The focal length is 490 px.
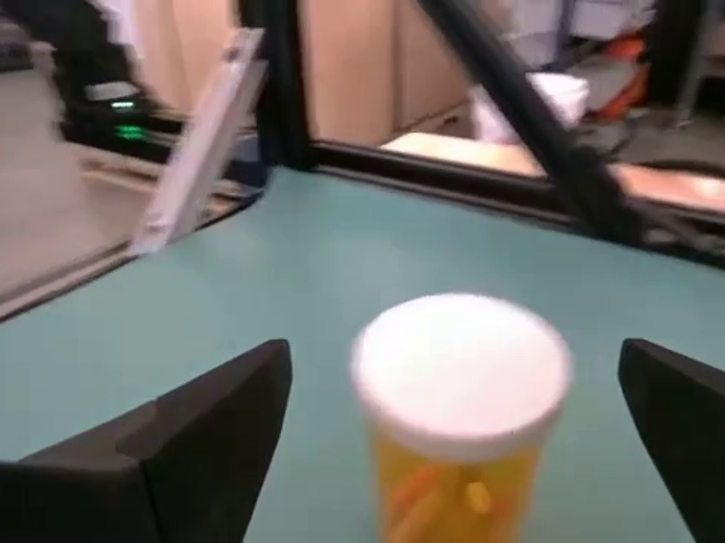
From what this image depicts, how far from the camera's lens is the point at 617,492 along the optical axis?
0.131m

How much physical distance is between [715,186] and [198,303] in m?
0.335

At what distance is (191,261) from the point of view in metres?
0.256

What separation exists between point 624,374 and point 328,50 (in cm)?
218.7

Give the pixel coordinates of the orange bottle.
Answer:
(459, 400)

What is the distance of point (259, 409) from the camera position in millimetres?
91

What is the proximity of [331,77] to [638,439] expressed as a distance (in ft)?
7.120

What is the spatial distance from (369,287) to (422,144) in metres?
0.221

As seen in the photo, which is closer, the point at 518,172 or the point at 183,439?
the point at 183,439

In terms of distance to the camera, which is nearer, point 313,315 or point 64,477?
point 64,477

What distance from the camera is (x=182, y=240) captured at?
0.279 meters

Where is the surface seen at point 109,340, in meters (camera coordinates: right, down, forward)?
(-0.102, 0.028, 0.207)

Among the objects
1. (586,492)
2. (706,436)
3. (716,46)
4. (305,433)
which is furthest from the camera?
(716,46)

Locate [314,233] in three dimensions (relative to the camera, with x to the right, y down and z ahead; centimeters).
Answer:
(-2.6, -2.1, 27.3)

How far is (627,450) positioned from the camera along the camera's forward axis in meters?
0.142

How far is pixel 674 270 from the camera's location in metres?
0.219

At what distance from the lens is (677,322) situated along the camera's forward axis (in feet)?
0.618

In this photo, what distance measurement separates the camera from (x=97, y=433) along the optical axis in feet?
0.220
